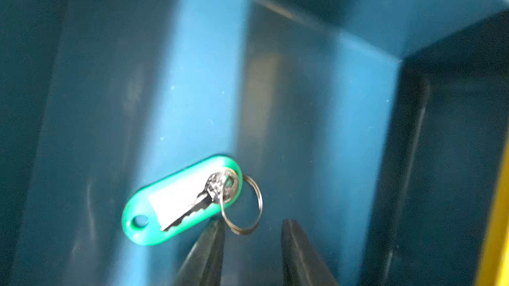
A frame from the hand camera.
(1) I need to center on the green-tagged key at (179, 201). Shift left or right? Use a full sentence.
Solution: To line up with the green-tagged key at (179, 201), the gripper must shift left.
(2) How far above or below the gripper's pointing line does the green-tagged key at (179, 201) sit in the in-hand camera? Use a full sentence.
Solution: Looking through the wrist camera, the vertical separation between the gripper's forward line and the green-tagged key at (179, 201) is 2.0 centimeters up.
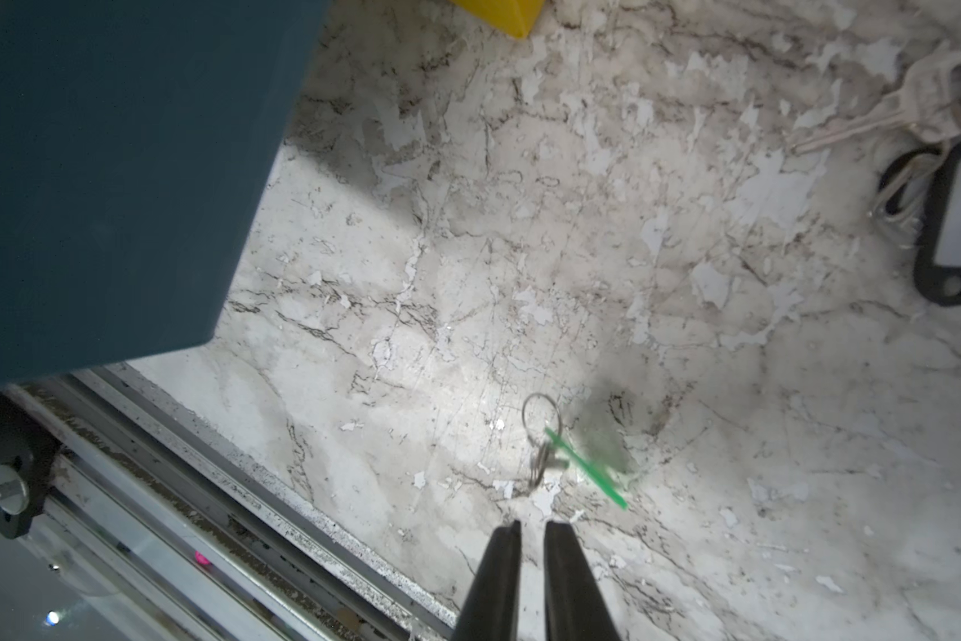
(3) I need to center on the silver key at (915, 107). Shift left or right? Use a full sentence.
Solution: To line up with the silver key at (915, 107), the gripper must shift right.
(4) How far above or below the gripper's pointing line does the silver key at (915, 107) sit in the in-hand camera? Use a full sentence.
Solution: Looking through the wrist camera, the vertical separation between the gripper's forward line and the silver key at (915, 107) is 9.5 centimeters up.
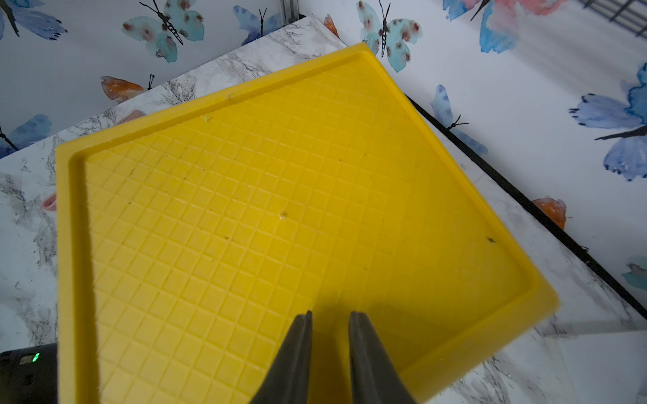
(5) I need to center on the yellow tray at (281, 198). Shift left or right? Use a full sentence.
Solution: To line up with the yellow tray at (281, 198), the gripper must shift left.
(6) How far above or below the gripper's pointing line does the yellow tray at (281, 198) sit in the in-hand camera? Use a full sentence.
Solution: Looking through the wrist camera, the vertical separation between the gripper's forward line and the yellow tray at (281, 198) is 3.2 centimeters up.
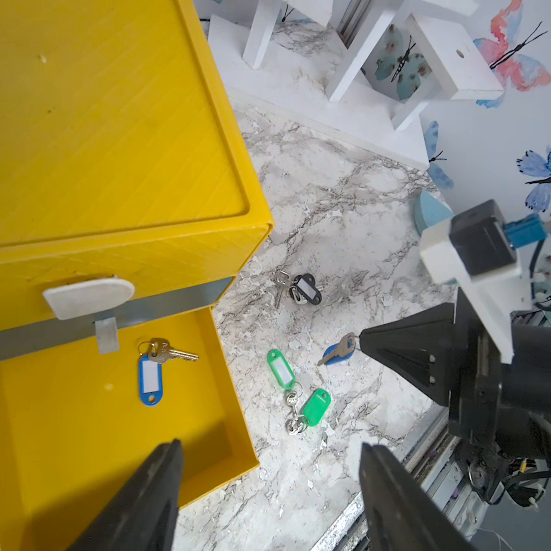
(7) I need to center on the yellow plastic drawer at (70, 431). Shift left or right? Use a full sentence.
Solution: To line up with the yellow plastic drawer at (70, 431), the gripper must shift left.
